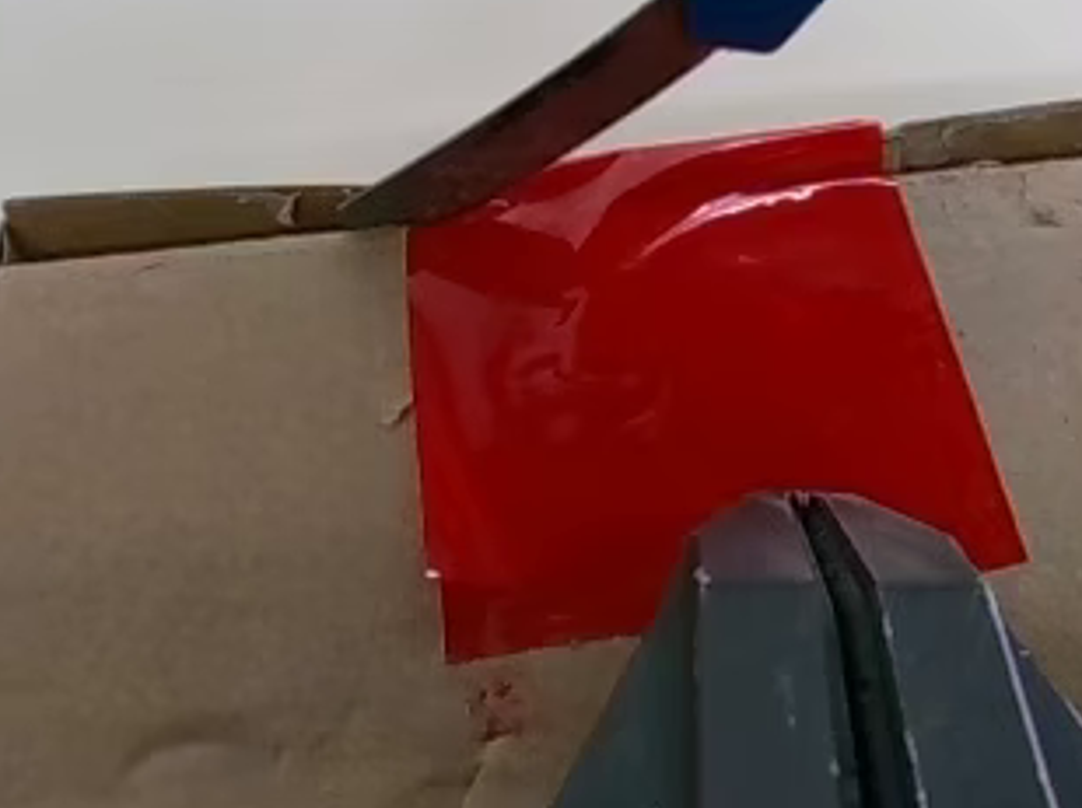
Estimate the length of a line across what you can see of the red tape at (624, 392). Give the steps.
Actual span ~ 4.5 cm
Edge pixels: (419, 429), (946, 334)
Span in pixels = sqrt((946 - 419)**2 + (429 - 334)**2) = 535 px
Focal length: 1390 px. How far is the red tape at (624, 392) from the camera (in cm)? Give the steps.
Depth = focal length * actual span / span in pixels = 1390 * 4.5 / 535 = 11.7 cm
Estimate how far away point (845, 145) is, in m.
0.131
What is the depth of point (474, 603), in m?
0.101
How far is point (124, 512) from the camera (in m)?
0.106
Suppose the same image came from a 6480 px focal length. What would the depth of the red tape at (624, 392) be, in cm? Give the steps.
Depth = focal length * actual span / span in pixels = 6480 * 4.5 / 535 = 54.5 cm
